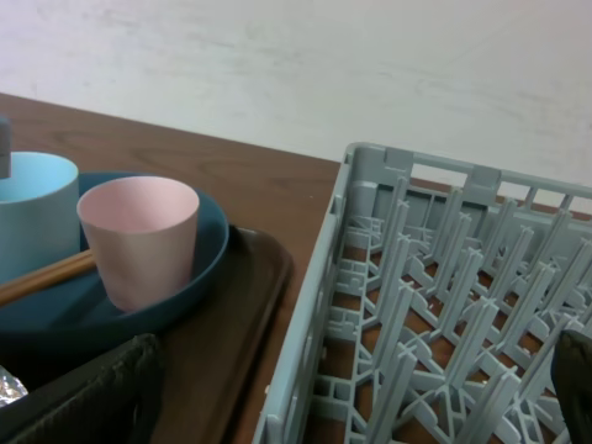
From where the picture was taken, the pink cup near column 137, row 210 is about 11.9 inches away.
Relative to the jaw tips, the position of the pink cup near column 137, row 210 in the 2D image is higher.
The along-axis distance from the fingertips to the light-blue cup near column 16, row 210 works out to 6.2 inches.
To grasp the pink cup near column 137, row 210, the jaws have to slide left.
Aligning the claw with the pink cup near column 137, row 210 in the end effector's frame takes 6.4 inches left and 1.9 inches down.
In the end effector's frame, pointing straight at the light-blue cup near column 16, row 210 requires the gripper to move down.
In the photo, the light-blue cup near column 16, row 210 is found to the left of the gripper.
